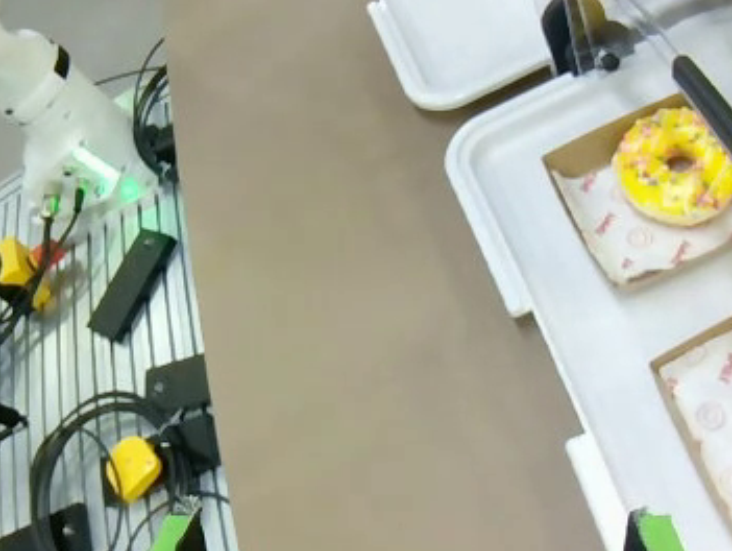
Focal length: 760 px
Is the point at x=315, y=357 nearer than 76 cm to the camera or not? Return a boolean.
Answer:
true
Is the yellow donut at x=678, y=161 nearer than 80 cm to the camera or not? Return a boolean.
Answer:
true
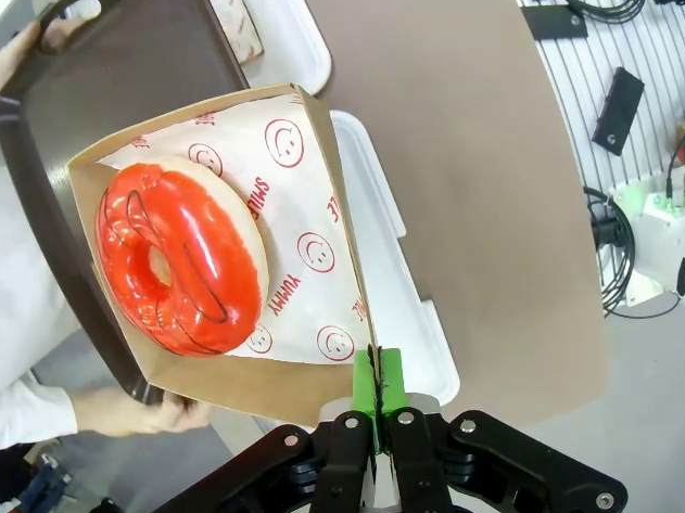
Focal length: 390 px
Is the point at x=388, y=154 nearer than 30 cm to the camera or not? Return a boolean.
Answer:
false
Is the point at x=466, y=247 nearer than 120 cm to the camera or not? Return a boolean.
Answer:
true
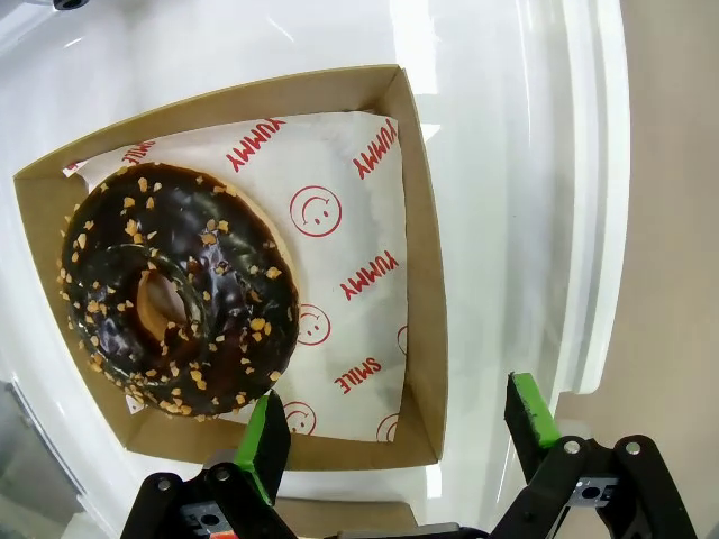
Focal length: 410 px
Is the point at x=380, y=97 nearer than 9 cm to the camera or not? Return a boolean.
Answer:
false
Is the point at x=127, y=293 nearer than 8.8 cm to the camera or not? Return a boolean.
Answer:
false
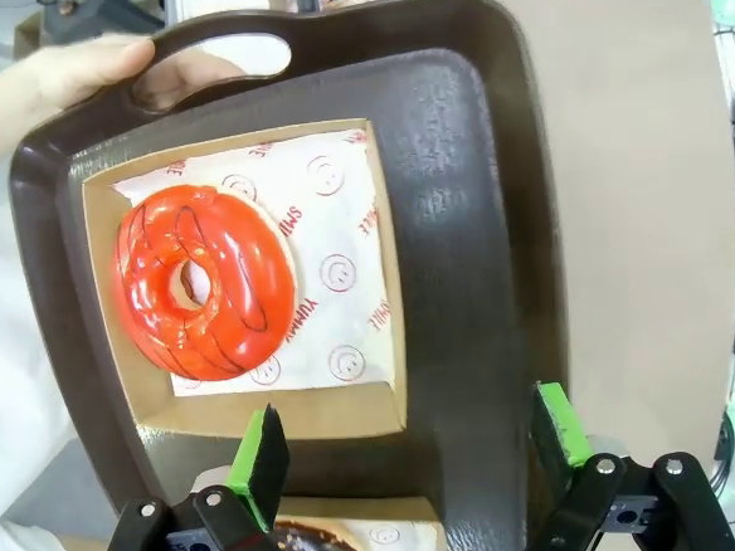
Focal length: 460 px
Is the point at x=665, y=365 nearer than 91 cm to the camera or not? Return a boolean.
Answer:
true
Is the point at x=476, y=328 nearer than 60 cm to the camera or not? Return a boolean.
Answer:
true
